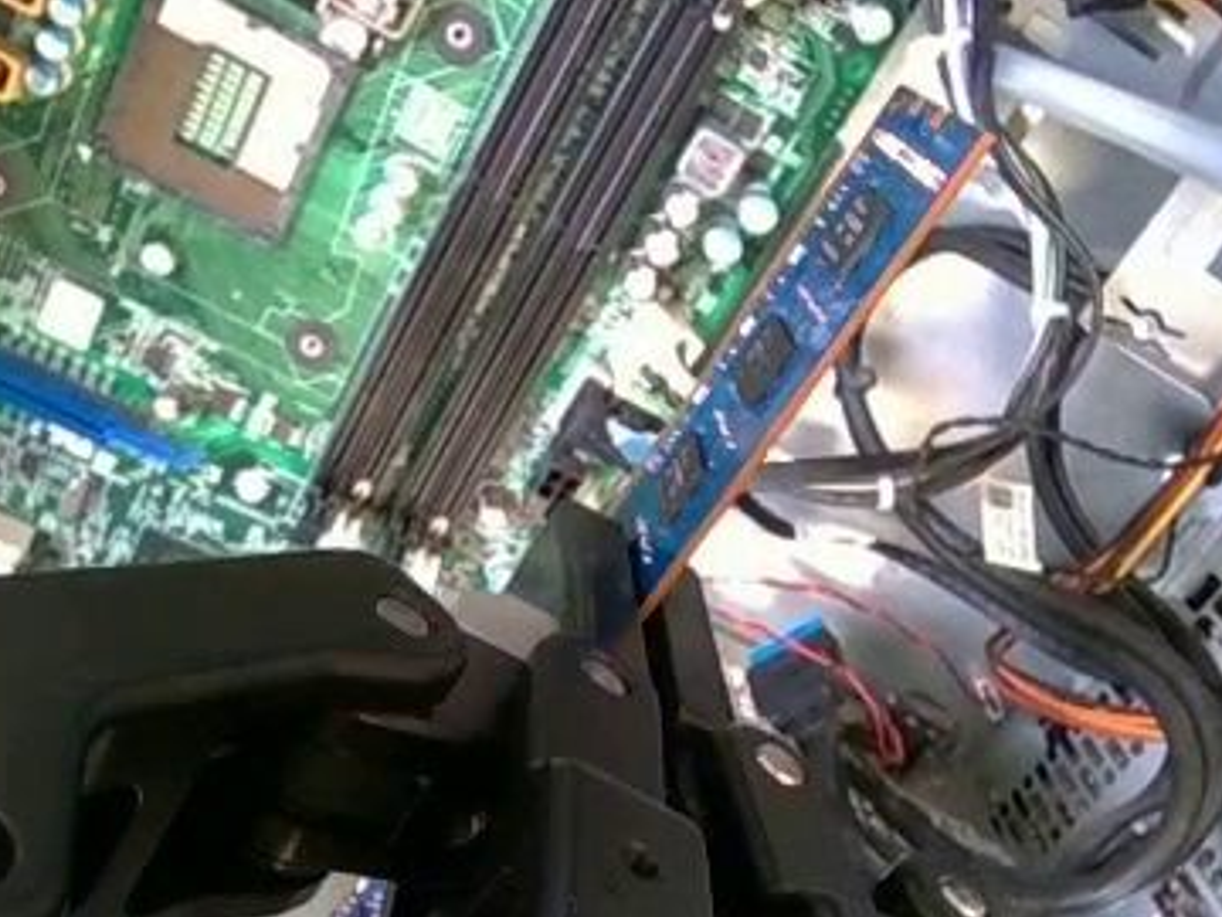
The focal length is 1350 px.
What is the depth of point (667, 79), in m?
0.280
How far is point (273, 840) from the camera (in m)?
0.105
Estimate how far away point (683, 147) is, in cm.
28.8
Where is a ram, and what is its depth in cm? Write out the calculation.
Location: (806, 341)
Endpoints: (634, 545), (946, 116)
Size in pixels = sqrt((946 - 634)^2 + (545 - 116)^2) = 530 px
Actual size: about 5.5 cm
Depth = focal length * actual size / size in pixels = 1350 * 5.5 / 530 = 14.0 cm
